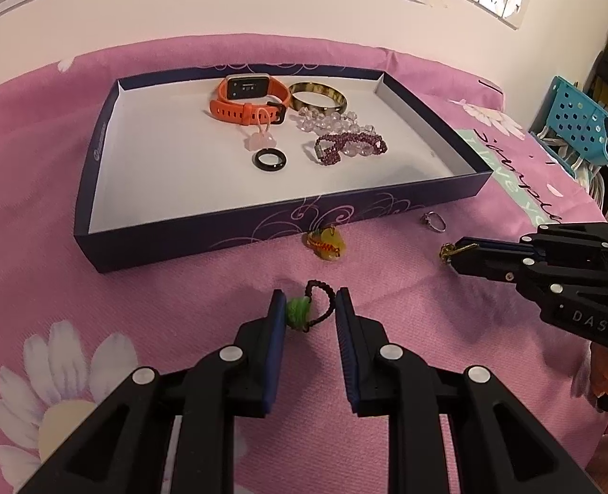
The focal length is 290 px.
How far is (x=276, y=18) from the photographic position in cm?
27.3

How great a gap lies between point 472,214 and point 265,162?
0.567ft

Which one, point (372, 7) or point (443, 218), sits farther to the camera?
point (372, 7)

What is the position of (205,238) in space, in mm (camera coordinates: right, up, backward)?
(-49, 4, -140)

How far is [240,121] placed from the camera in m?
0.217

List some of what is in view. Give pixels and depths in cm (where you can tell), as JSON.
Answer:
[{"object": "bangle", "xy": [318, 96]}, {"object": "blue basket", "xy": [576, 127]}, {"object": "black ring", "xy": [270, 161]}, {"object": "green bead pendant", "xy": [296, 314], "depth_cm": 12.2}, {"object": "navy tray", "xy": [212, 245], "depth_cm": 14.6}, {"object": "orange watch", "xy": [245, 101]}]

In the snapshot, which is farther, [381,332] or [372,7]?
[372,7]

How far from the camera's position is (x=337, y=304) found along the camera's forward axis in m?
0.115

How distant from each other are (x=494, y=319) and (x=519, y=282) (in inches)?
1.58

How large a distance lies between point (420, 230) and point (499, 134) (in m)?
0.316

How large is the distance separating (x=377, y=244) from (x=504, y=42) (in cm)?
59.1

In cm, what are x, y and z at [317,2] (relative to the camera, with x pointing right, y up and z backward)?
(1.5, 30.2, -26.7)

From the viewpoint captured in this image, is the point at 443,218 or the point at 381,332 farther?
the point at 443,218

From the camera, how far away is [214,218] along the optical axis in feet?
0.426

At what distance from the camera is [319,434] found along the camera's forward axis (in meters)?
0.107

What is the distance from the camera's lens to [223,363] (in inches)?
3.03

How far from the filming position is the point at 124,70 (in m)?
0.233

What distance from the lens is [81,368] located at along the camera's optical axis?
0.098 meters
